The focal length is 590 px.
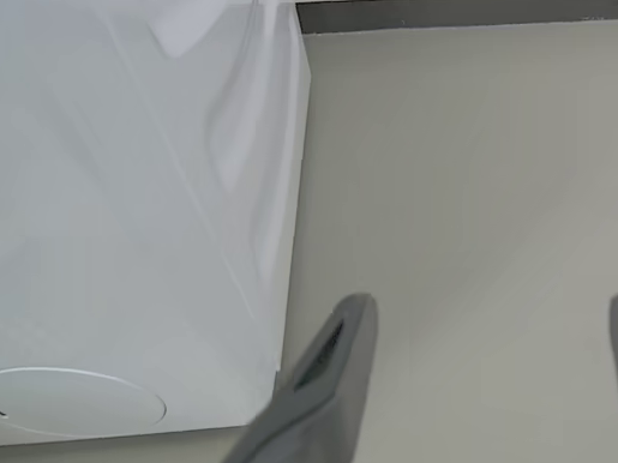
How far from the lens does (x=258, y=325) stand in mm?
449

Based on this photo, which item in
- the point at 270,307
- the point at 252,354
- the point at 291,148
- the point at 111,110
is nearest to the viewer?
the point at 111,110

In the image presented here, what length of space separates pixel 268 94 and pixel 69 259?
0.964ft

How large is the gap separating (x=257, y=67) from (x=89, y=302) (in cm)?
27.3

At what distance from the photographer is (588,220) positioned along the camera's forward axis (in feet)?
1.833

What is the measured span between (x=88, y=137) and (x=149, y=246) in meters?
0.064

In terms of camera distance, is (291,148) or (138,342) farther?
(291,148)

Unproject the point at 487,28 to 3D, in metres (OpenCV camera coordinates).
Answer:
(0.248, -0.291, 0.831)

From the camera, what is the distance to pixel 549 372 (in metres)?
0.459

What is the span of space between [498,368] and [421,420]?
0.257 ft

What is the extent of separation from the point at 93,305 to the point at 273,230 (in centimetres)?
20.7

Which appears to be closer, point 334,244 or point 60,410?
point 60,410

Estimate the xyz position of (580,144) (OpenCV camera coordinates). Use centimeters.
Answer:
(30.2, -10.4, 63.5)

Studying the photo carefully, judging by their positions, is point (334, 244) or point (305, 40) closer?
point (334, 244)

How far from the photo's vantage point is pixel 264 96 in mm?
558

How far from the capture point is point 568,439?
1.372 ft

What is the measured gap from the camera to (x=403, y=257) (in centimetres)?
58.0

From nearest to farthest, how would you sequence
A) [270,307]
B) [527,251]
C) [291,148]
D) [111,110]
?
1. [111,110]
2. [270,307]
3. [527,251]
4. [291,148]

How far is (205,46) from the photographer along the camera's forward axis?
0.413 m

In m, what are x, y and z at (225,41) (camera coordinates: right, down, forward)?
(-0.055, -0.132, 0.458)

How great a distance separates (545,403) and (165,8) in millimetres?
372

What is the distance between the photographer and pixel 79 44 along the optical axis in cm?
26.1

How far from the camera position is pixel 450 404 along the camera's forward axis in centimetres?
46.3
